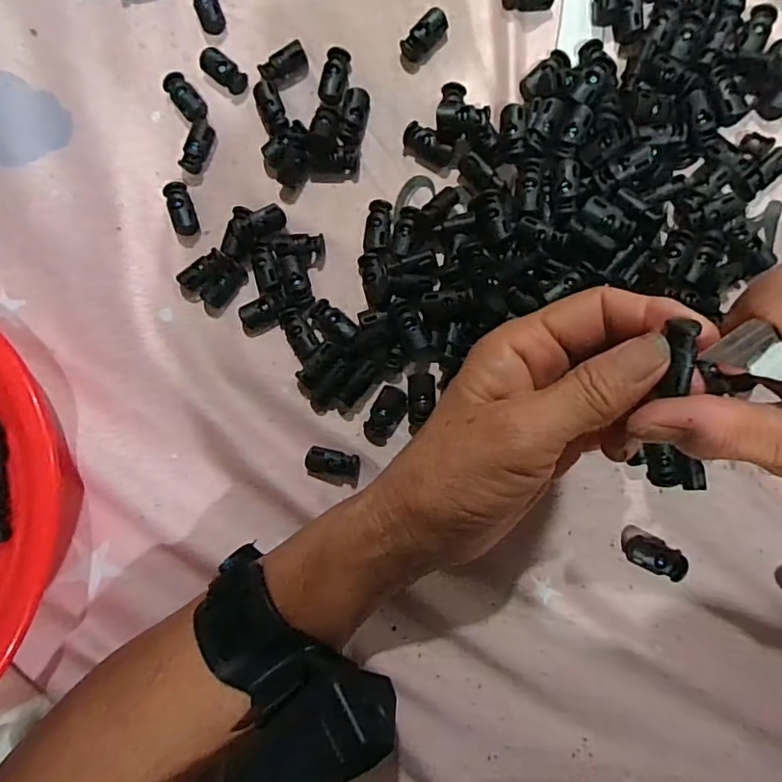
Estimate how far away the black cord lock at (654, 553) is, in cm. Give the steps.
Endpoints: (620, 538), (688, 572)
Real size ≈ 3.8 cm
Size in the image = √((688 - 620)² + (572 - 538)²) = 76 px
Focal length ≈ 540 px
Depth = focal length · real size / size in the image = 540 · 3.8 / 76 = 27.0 cm
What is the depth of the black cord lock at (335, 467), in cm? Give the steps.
Endpoints: (304, 459), (359, 474)
Real size ≈ 3.0 cm
Size in the image = √((359 - 304)² + (474 - 459)²) = 57 px
Depth = focal length · real size / size in the image = 540 · 3.0 / 57 = 28.4 cm
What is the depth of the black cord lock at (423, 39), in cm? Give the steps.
Endpoints: (444, 12), (405, 59)
Real size ≈ 3.3 cm
Size in the image = √((444 - 405)² + (59 - 12)²) = 61 px
Depth = focal length · real size / size in the image = 540 · 3.3 / 61 = 29.2 cm
